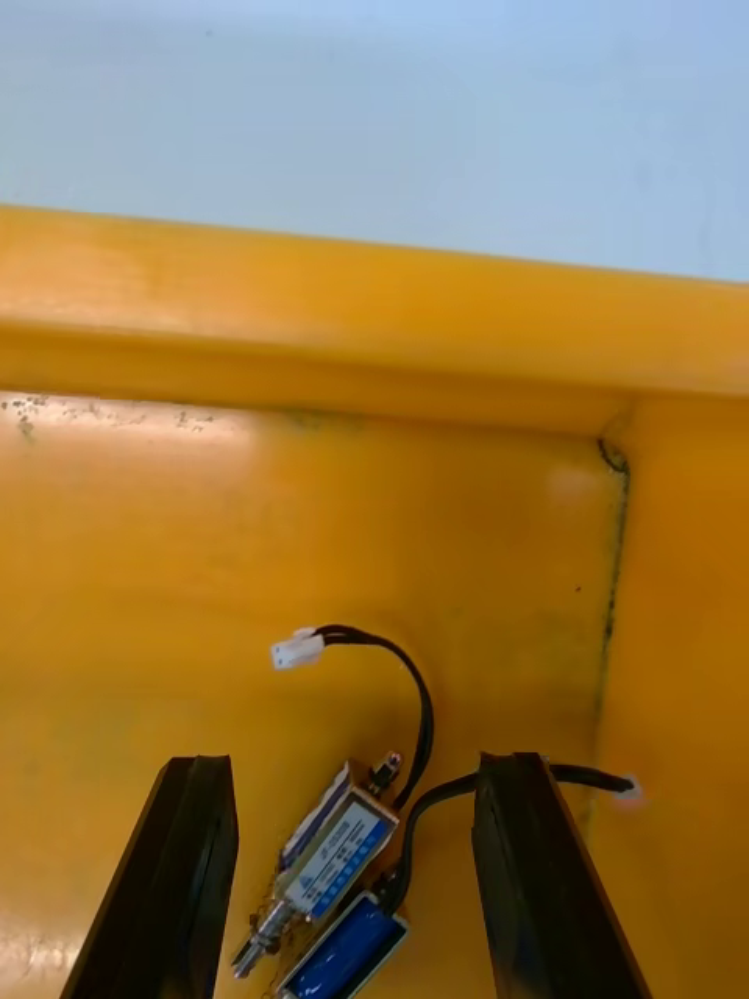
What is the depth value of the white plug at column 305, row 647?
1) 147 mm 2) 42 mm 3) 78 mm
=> 1
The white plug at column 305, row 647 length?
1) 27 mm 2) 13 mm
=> 2
